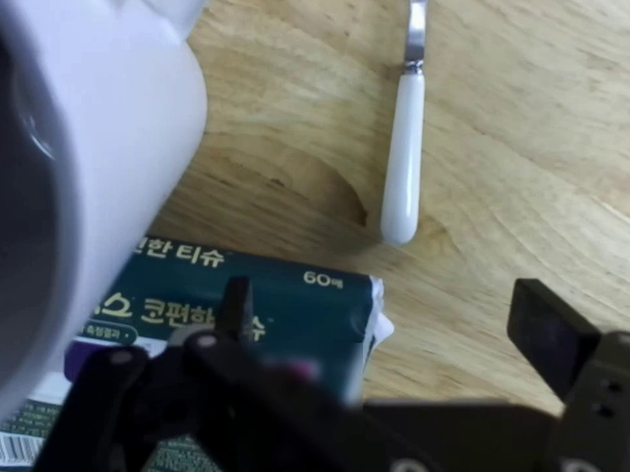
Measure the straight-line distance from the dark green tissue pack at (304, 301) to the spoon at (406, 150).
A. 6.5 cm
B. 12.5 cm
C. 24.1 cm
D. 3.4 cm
A

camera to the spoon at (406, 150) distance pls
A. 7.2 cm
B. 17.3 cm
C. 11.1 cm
B

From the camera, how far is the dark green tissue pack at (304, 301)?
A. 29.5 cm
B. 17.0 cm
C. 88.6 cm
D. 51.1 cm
B

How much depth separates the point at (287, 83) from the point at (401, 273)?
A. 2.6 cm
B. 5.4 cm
A

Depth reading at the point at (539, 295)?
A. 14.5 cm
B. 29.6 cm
A

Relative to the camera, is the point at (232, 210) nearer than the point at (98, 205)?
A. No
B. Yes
A

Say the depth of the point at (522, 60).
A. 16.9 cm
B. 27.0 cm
A

